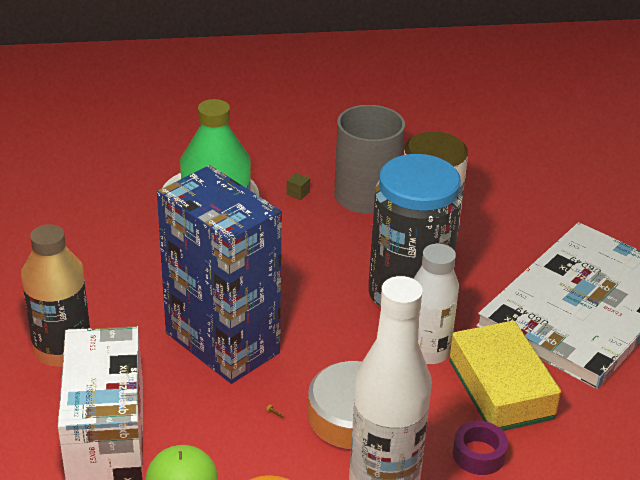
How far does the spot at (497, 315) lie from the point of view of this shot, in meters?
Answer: 1.20 m
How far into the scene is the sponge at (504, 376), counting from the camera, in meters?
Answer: 1.11 m
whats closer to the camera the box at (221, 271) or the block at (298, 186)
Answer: the box
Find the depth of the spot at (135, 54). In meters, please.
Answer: 1.63 m
